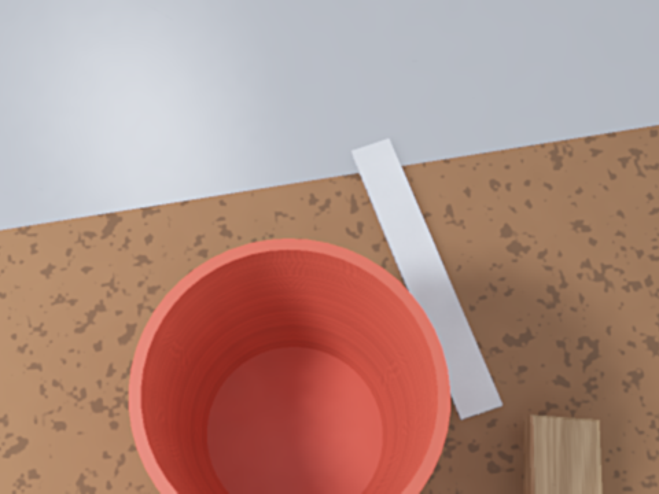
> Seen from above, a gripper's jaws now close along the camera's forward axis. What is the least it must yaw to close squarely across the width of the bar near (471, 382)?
70 deg
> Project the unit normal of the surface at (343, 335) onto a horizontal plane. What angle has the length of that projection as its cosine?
13 deg
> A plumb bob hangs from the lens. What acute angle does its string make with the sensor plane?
70 deg
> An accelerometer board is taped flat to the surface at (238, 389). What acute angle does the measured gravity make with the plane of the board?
90 deg
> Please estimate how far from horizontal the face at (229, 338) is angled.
78 deg
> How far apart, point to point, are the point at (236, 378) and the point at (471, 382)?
12 centimetres
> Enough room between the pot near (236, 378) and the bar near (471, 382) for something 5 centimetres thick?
no
